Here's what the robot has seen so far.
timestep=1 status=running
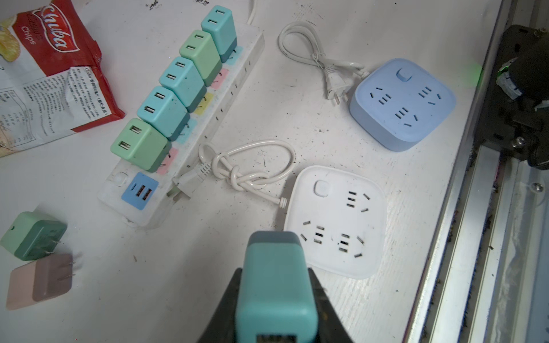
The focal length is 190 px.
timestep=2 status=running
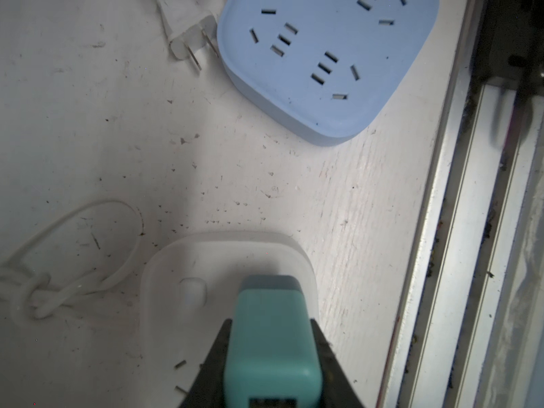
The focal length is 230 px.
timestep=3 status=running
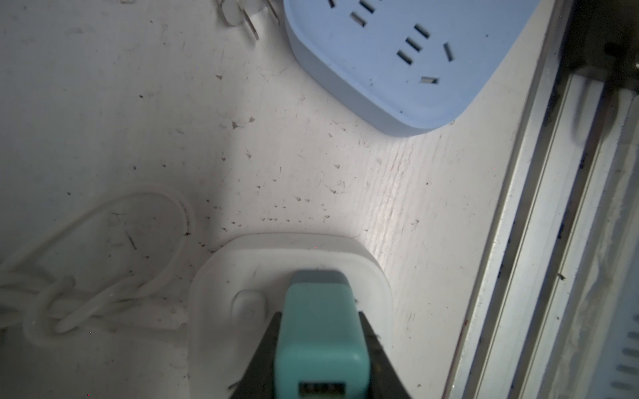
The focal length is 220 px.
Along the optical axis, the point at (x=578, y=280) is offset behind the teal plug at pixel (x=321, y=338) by 7.7 centimetres.
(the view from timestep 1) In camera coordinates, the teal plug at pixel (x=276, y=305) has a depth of 5.9 centimetres.
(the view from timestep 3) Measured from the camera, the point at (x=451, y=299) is 14.0 centimetres away.
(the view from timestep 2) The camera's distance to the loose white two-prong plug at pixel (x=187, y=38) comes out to 13.5 centimetres.
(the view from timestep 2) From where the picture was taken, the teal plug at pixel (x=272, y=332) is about 6.9 centimetres away.
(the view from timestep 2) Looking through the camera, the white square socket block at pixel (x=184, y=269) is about 12.3 centimetres away.
